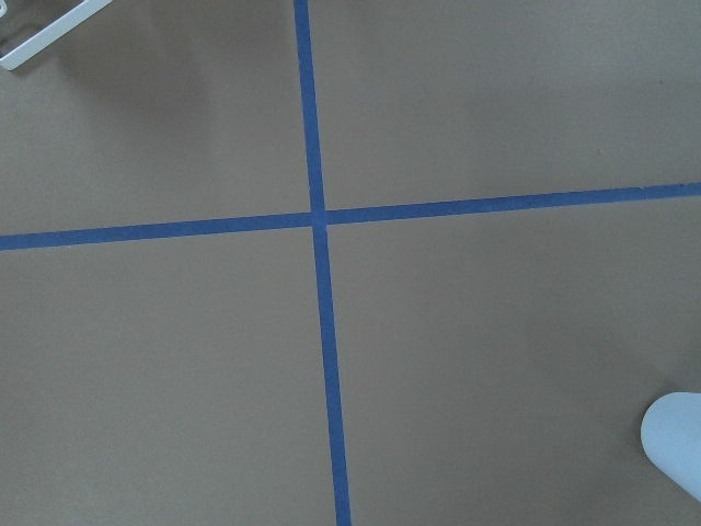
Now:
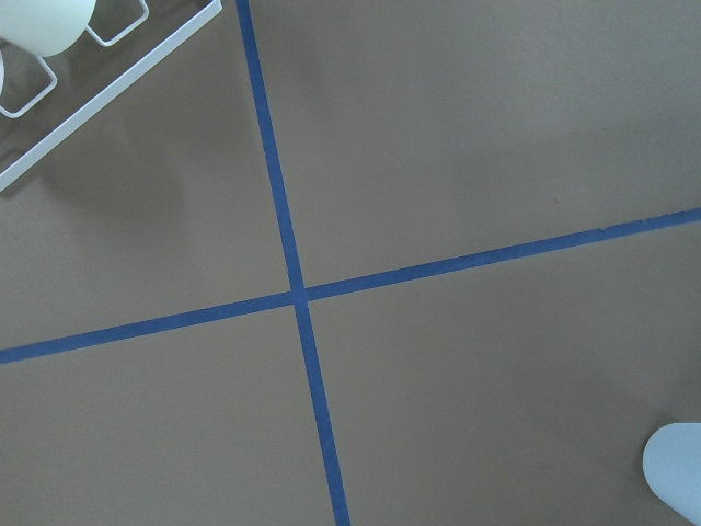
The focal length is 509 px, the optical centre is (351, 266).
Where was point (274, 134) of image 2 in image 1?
[311, 41]
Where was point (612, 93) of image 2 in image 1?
[677, 44]
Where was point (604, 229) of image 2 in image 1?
[643, 188]
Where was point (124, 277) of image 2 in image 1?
[138, 176]
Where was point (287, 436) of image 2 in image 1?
[291, 357]
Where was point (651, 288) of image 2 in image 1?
[680, 256]
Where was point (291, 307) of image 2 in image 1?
[309, 228]
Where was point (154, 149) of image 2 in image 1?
[181, 42]
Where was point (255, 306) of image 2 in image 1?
[272, 223]
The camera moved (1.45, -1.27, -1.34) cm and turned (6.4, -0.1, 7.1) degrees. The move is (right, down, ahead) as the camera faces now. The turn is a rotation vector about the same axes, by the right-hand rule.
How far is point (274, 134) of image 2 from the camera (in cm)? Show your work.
In image 1: (311, 41)
Lens distortion: small
With the camera's turn undone = (311, 41) rotated by (-6.4, 0.1, -7.1) degrees = (291, 112)
Shift in y = 112 - 134 = -22 px
Pixels from centre = 112 - 266 = -154 px
Depth = (focal length * move down - pixels from centre * move ahead) / shift = (509 * (-1.27) - (-154) * (-1.34)) / (-22) = (-646.43 - 206.36) / (-22) = -852.79 / (-22) = 38.8 cm
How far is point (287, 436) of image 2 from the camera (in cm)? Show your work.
In image 1: (291, 357)
Lens distortion: small
With the camera's turn undone = (291, 357) rotated by (-6.4, 0.1, -7.1) degrees = (306, 424)
Shift in x = 306 - 287 = 19 px
Pixels from centre = 306 - 351 = -45 px
Depth = (focal length * move right - pixels from centre * move ahead) / shift = (509 * 1.45 - (-45) * (-1.34)) / 19 = (738.05 - 60.3) / 19 = 677.75 / 19 = 35.7 cm
